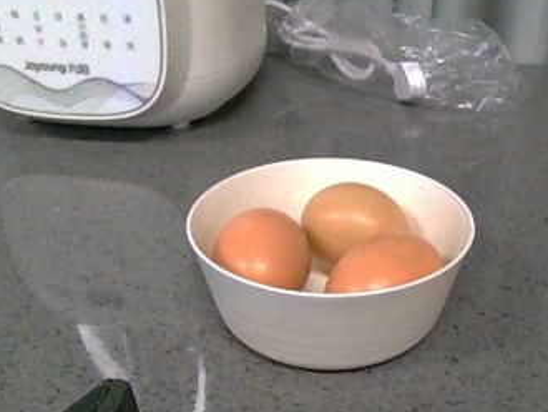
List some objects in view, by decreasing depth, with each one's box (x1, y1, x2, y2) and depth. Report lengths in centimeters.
1. white power cord: [266, 0, 427, 101], 54.4 cm
2. brown egg: [301, 181, 410, 264], 29.3 cm
3. brown egg: [211, 208, 312, 291], 26.9 cm
4. brown egg: [325, 234, 445, 294], 25.3 cm
5. white bowl: [186, 158, 475, 370], 24.2 cm

